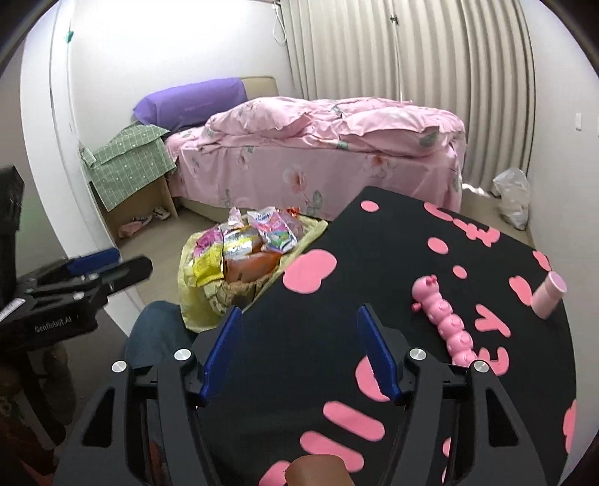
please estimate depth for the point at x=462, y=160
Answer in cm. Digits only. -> 99.7
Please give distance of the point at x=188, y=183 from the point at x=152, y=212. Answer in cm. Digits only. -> 63.7
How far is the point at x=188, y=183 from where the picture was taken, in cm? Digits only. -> 142.2
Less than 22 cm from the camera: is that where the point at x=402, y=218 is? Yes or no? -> No.
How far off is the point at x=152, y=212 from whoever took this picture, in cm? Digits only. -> 174.0
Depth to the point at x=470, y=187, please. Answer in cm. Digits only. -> 174.8
